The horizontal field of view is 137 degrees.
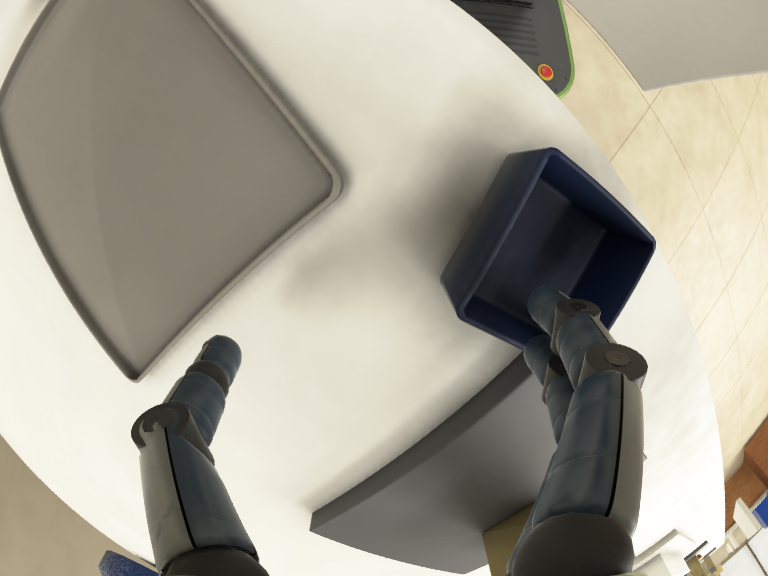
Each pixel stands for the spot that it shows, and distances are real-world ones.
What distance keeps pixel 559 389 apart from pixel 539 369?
20 millimetres

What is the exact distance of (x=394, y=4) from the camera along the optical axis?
0.435ft

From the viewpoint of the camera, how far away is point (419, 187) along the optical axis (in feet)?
0.56

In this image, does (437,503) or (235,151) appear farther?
(437,503)

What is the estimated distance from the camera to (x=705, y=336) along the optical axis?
47.55 inches

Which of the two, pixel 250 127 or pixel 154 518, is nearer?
pixel 154 518

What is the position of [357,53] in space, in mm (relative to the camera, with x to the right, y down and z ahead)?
(-15, -130, 144)

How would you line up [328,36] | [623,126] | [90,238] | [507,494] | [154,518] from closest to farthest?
[154,518] → [328,36] → [90,238] → [507,494] → [623,126]

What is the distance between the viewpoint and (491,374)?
0.21 m

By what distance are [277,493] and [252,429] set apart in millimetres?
94

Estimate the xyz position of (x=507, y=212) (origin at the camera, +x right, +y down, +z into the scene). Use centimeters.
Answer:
(5.4, -3.3, 13.1)

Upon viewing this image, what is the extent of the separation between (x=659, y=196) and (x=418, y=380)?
144.7cm

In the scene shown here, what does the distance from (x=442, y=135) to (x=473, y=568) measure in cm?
47.5

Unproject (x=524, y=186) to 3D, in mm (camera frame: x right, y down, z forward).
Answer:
(60, -44, 124)

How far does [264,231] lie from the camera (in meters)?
0.17

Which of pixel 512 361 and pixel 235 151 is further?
pixel 512 361

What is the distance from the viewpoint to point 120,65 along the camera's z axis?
0.13 metres

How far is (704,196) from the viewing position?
3.112 ft

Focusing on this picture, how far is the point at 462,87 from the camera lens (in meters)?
0.15

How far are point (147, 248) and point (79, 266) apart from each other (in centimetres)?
9.1

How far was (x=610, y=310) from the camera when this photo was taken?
14.8 centimetres

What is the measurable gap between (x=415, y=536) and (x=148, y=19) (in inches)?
19.33

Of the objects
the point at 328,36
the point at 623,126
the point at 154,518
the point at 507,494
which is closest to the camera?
the point at 154,518
